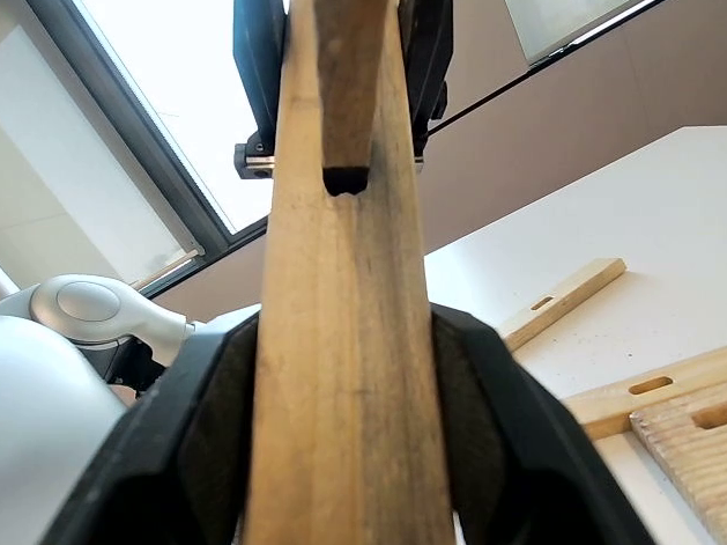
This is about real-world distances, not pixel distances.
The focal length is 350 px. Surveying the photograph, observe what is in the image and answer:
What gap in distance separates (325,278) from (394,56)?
3.09 inches

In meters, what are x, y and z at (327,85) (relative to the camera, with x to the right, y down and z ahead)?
(-0.008, -0.040, 0.078)

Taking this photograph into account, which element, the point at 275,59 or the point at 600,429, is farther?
the point at 600,429

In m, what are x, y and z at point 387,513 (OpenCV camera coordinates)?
(0.005, 0.046, 0.065)

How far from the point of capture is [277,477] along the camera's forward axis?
0.07m

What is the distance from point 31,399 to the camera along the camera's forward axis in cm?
19.0

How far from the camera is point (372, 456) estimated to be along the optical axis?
6.9 centimetres

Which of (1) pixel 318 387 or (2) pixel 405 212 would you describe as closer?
(1) pixel 318 387

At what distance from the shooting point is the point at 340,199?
0.10 m

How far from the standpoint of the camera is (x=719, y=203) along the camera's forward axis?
0.47 m

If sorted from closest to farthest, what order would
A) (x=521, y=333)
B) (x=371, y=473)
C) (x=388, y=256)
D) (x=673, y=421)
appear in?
(x=371, y=473), (x=388, y=256), (x=673, y=421), (x=521, y=333)

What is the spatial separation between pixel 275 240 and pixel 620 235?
59.5cm

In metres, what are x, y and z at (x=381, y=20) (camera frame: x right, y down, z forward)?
(0.004, -0.048, 0.071)

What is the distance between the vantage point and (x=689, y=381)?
0.906ft

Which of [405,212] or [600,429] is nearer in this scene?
[405,212]

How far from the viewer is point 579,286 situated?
44.4cm

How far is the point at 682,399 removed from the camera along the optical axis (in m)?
0.26

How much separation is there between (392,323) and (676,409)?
299 mm

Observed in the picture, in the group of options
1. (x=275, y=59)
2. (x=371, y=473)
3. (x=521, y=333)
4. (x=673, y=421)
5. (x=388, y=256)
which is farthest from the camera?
(x=521, y=333)

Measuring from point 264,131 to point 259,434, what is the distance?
0.10 meters

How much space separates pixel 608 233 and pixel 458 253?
0.28m

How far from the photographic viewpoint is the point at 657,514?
222mm

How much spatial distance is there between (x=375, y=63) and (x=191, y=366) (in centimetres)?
7.1
